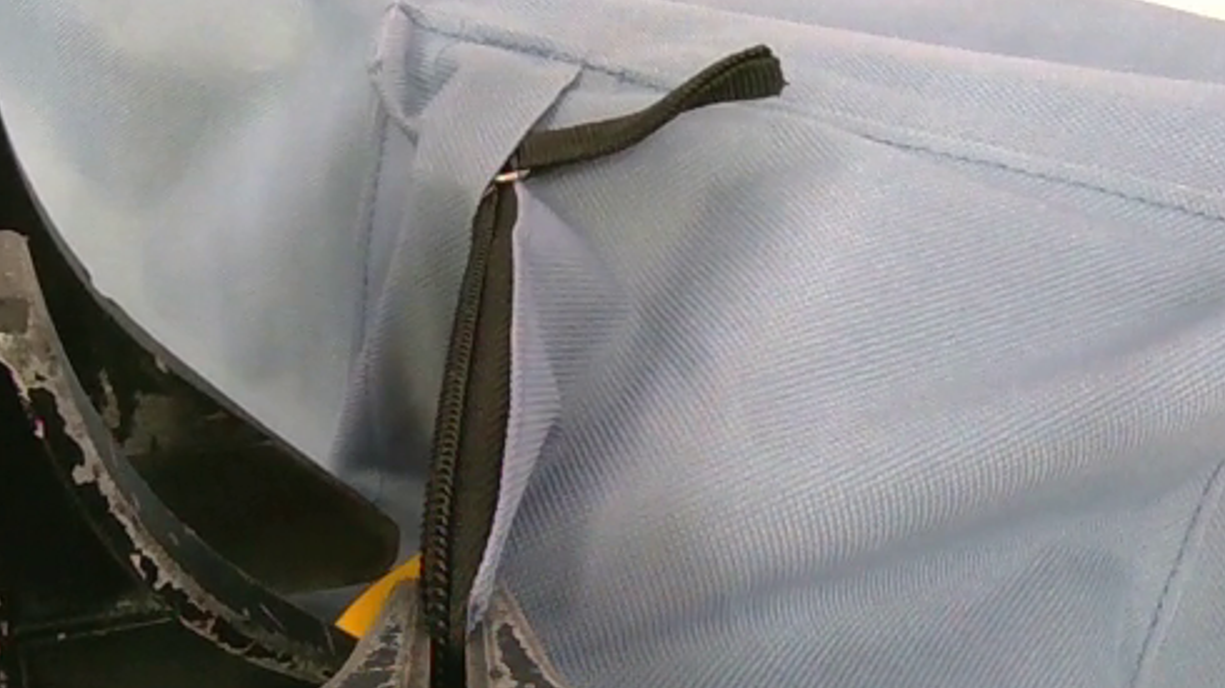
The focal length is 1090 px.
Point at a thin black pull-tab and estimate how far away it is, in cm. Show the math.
Position in the image: (746, 76)
Edges: (512, 161), (780, 65)
Span in pixels = √((780 - 512)² + (161 - 65)²) = 285 px
True span ≈ 6.3 cm
Depth = focal length · true span / span in pixels = 1090 · 6.3 / 285 = 24.1 cm
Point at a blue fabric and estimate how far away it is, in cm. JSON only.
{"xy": [1026, 476], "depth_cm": 21.5}
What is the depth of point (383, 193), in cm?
24.8
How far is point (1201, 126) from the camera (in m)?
0.220
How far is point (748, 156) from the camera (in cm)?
23.2
